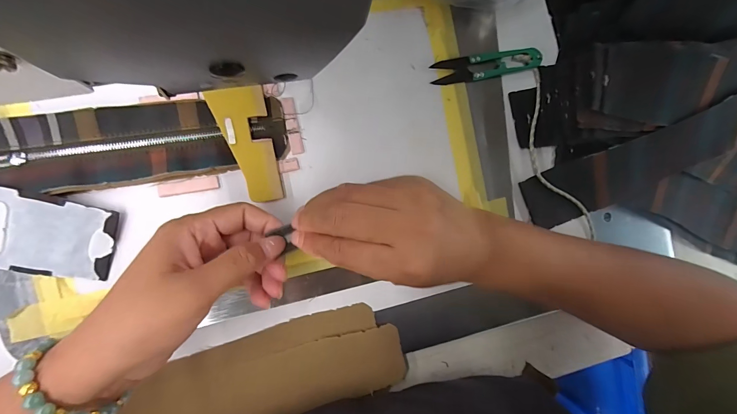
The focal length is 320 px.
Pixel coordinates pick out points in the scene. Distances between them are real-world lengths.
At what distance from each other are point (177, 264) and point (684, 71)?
1.341 feet

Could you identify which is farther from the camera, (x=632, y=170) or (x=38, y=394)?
(x=632, y=170)

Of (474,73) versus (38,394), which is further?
(474,73)

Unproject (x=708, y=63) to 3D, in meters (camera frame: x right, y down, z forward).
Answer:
(0.281, -0.119, 0.267)

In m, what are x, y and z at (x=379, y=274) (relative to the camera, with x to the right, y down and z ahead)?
(0.006, 0.039, 0.185)

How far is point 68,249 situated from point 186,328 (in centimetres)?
13.6

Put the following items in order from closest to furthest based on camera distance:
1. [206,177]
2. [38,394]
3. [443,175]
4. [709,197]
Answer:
[38,394] → [206,177] → [443,175] → [709,197]

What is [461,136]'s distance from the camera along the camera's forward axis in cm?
29.4

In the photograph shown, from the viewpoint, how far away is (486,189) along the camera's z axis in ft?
0.975

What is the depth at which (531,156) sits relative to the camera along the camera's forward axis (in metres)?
0.299

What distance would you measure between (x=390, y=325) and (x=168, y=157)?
223 mm

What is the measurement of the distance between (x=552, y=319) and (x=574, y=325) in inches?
1.16

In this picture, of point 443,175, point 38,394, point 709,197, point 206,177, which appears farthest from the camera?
point 709,197

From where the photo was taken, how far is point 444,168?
29.1cm

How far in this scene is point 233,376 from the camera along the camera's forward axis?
0.835 feet

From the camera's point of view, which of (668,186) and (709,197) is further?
(709,197)

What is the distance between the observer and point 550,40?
306 mm

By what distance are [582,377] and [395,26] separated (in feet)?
1.741

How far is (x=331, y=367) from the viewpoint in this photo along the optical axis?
0.854 ft

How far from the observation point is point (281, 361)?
0.260 meters

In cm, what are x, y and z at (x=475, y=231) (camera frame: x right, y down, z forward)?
(7.3, 1.7, 22.1)

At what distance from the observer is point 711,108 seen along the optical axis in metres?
0.280
